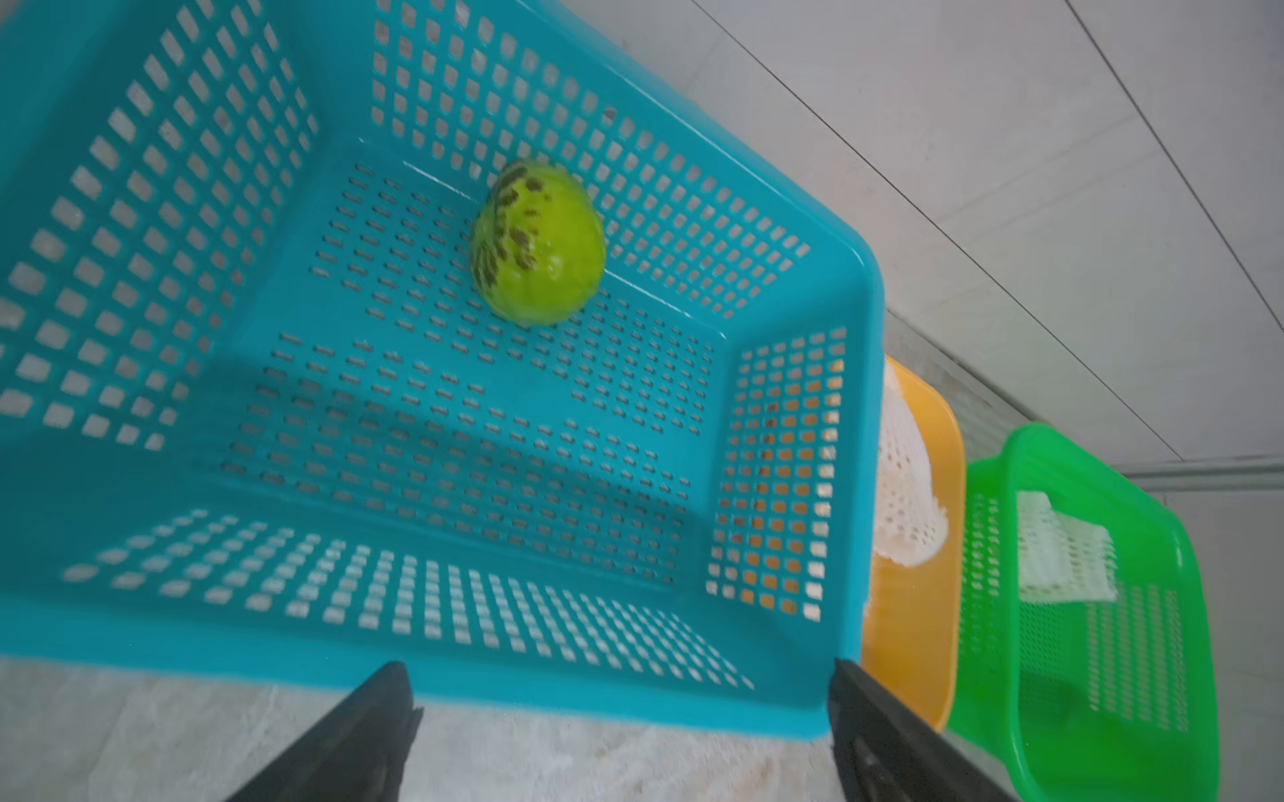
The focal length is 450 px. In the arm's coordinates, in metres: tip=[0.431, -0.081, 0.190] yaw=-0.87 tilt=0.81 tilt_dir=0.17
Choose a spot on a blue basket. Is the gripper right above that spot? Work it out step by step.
Blue basket: at (446, 666)
Where the gripper would land: (503, 600)
Error right in the picture ~ -0.026 m
Error up in the picture ~ -0.011 m
Picture right, in the arm's axes = (cos(yaw), sin(yaw)) = (cos(-0.87), sin(-0.87)) = (0.645, -0.764)
Picture up, in the arm's axes = (-sin(yaw), cos(yaw)) = (0.764, 0.645)
Move = error right * picture right + error up * picture up = -0.026 * (0.645, -0.764) + (-0.011) * (0.764, 0.645) = (-0.025, 0.013) m
New position = tip + move = (0.431, -0.081) + (-0.025, 0.013) = (0.406, -0.068) m
Length of the move = sqrt((-0.025)**2 + 0.013**2) = 0.028 m
Lined up (within 0.02 m)? 0.028 >= 0.02, so no
